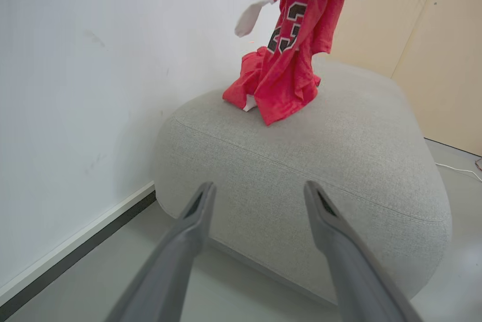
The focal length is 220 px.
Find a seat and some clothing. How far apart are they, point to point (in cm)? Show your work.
Seat: pixel (303, 147), depth ≈ 35.9 cm
Clothing: pixel (285, 72), depth ≈ 38.1 cm
Gap in the image plane ≈ 13.8 cm
Depth gap = 38.1 − 35.9 = 2.2 cm
Total distance = √(gap in the image plane² + depth gap²) = √(13.8² + 2.2²) = 14.0 cm
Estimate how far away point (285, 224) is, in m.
0.35
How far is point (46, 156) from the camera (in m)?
0.35
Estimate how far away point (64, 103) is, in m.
0.35
